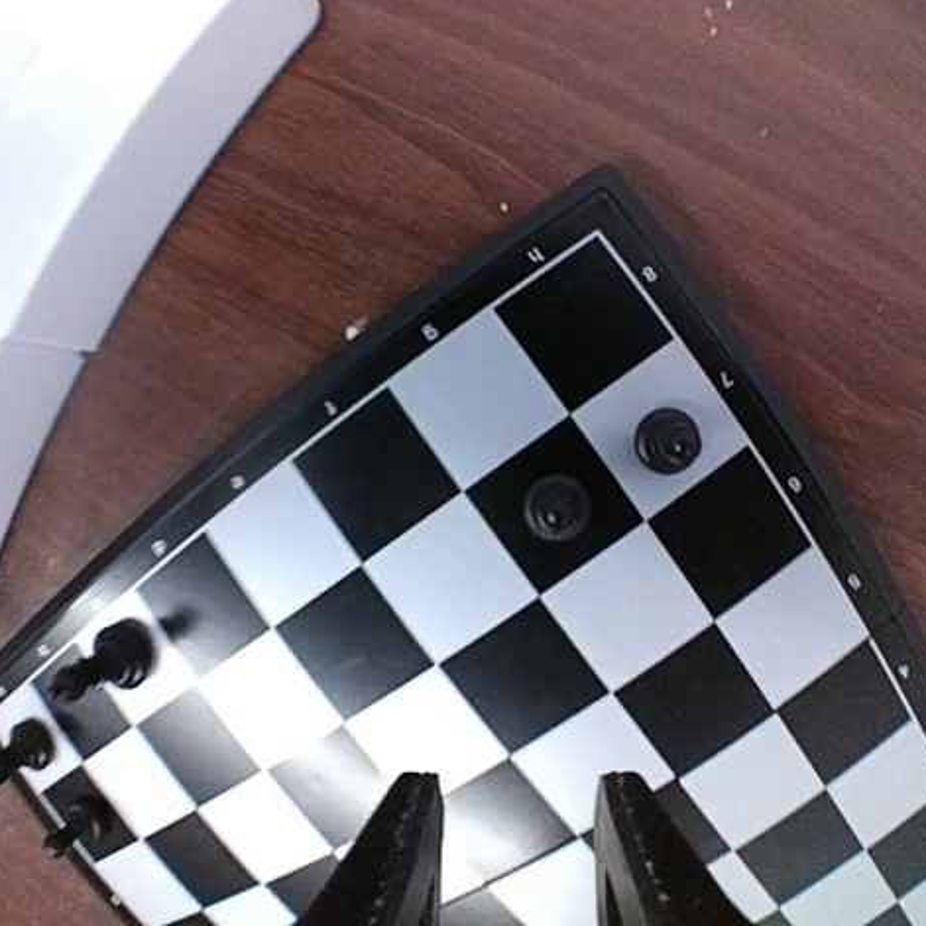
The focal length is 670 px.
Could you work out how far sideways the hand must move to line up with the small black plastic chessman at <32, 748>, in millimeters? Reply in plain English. The sideways correction needed to align the end effector with the small black plastic chessman at <32, 748> is 158mm to the left.
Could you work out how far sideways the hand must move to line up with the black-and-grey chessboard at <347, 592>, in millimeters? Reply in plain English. The sideways correction needed to align the end effector with the black-and-grey chessboard at <347, 592> is 43mm to the left.
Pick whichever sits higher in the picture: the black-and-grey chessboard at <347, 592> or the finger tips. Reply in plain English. The black-and-grey chessboard at <347, 592> is higher in the picture.
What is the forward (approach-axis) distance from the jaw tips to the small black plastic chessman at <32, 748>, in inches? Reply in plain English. The approach depth from the fingertips to the small black plastic chessman at <32, 748> is about 1.9in.
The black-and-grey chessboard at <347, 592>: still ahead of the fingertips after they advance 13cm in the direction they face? no
